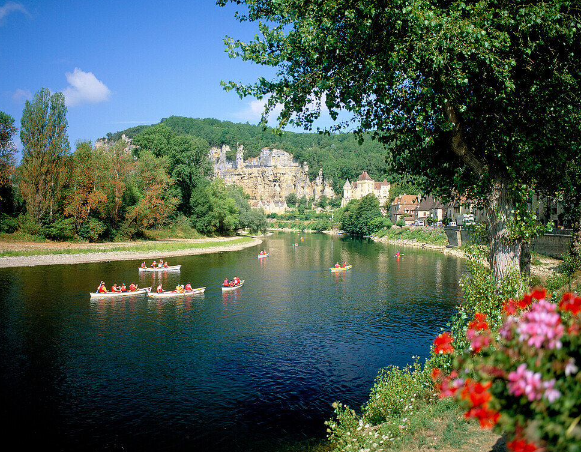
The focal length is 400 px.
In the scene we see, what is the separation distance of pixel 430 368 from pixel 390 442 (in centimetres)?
312

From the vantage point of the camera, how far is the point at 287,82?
31.5 ft

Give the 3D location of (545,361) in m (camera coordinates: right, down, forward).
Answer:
(1.83, 0.97, 2.86)

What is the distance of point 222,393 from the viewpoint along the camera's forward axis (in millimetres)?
14612

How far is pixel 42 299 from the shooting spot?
27.2m

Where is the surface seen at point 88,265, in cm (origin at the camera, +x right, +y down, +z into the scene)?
(-2155, 422, 4295)

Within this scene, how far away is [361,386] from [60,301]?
70.6 ft

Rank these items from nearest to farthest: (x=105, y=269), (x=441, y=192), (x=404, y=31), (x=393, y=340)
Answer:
(x=404, y=31), (x=441, y=192), (x=393, y=340), (x=105, y=269)

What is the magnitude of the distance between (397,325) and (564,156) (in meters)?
16.0

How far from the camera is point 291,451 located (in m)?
11.3

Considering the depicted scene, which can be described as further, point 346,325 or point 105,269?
point 105,269

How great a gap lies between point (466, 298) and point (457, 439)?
441 cm

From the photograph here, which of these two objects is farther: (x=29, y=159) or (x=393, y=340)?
(x=29, y=159)

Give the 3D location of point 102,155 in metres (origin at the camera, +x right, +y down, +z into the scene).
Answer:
(-26.97, -10.19, 57.64)

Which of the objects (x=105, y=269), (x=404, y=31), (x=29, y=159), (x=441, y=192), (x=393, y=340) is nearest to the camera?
(x=404, y=31)

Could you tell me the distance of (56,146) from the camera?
51.3 meters

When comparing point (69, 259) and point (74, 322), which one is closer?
point (74, 322)

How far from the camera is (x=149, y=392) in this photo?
48.0 ft

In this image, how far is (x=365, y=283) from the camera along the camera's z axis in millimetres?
36736

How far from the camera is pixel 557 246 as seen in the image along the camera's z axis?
3805 centimetres

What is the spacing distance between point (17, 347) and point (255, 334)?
11119mm

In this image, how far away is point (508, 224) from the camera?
882 centimetres

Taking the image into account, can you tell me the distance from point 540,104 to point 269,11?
22.6ft
